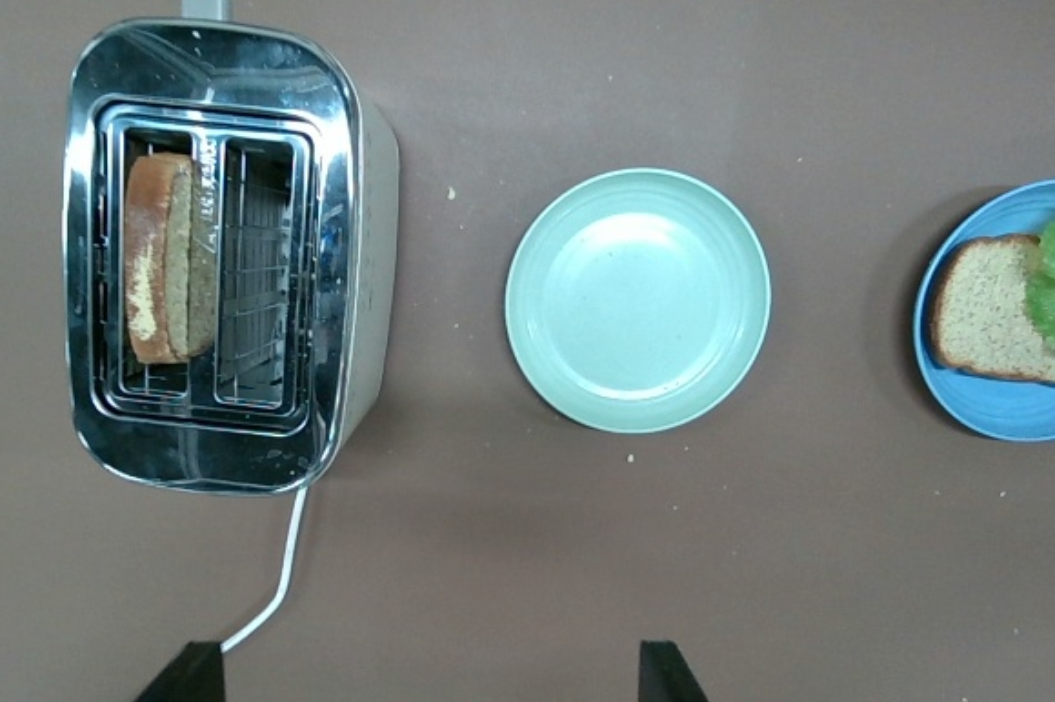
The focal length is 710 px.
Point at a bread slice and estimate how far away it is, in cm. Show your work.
Pixel: (984, 335)
Opposite edges: (992, 239), (992, 375)
Size in pixels = 375 - 239 = 136 px
Real size ≈ 10.4 cm
Depth = focal length × real size / size in pixels = 710 × 10.4 / 136 = 54.3 cm
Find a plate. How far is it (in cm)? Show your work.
Pixel: (637, 290)
Opposite edges: (506, 300), (770, 300)
Size in pixels = 770 - 506 = 264 px
Real size ≈ 19.9 cm
Depth = focal length × real size / size in pixels = 710 × 19.9 / 264 = 53.5 cm
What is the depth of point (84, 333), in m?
0.374
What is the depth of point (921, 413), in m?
0.569
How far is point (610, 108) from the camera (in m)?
0.524
